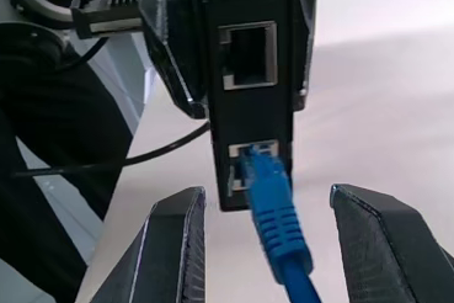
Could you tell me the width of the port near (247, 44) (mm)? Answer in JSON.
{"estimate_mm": 13}
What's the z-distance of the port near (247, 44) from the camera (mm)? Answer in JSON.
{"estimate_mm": 112}
